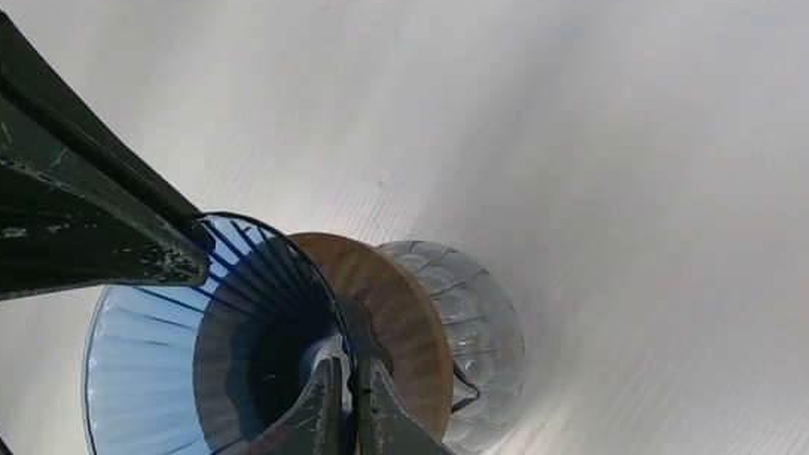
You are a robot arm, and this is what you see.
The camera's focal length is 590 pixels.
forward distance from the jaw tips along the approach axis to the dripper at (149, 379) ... 2 centimeters.
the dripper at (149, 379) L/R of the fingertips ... Left.
